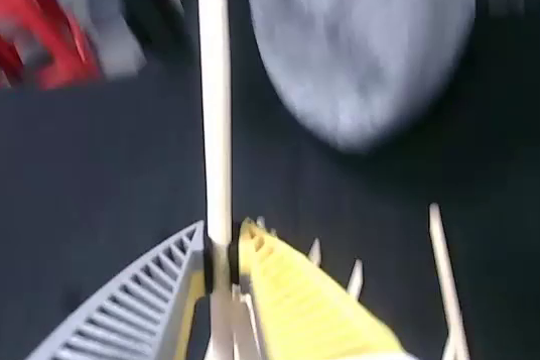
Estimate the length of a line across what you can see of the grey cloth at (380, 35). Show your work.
Actual span ≈ 14.0 cm
Edge pixels: (255, 35), (467, 35)
Span in the image = 467 − 255 = 212 px
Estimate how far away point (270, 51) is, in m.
0.33
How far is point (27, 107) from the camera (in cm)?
47.1
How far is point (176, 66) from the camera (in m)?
0.44
